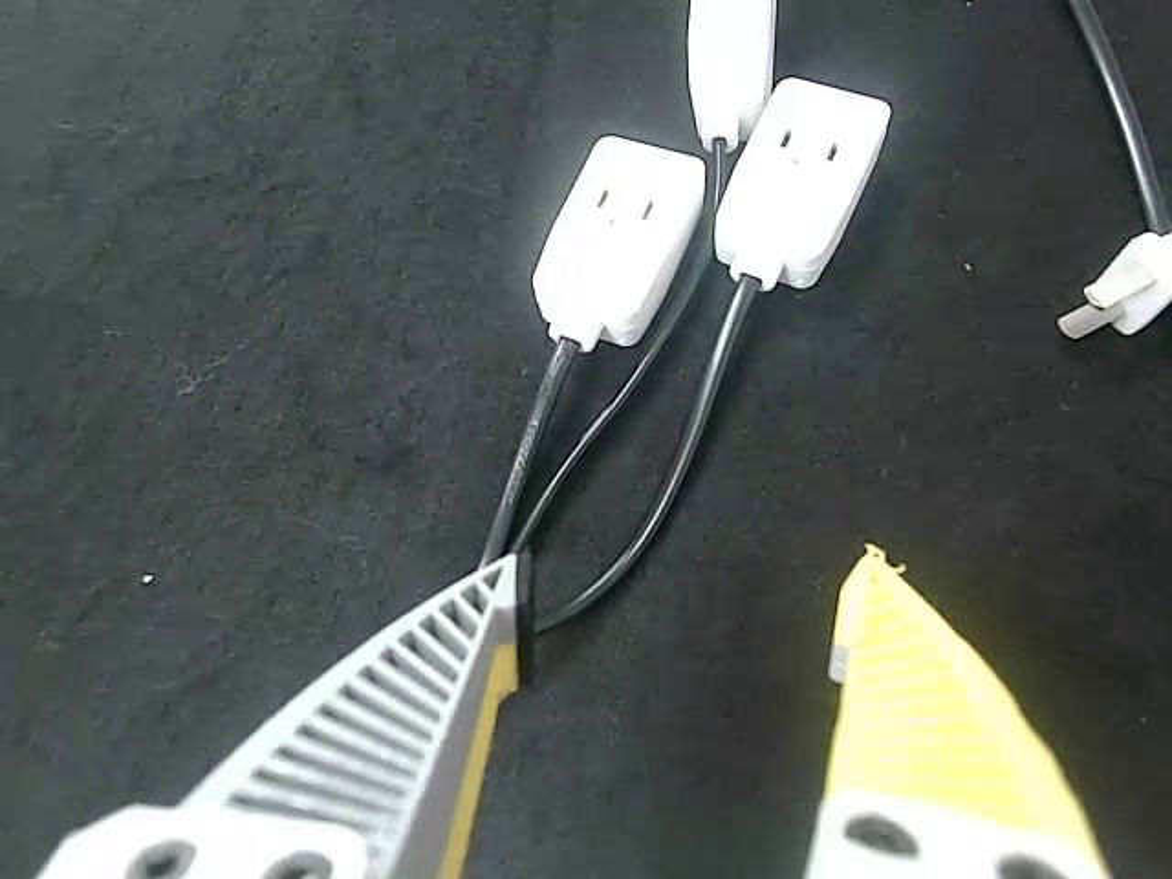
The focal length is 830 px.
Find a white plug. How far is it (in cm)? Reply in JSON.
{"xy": [812, 154], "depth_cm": 20.0}
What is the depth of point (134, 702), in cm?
19.1
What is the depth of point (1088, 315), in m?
0.189
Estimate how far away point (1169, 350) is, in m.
0.193
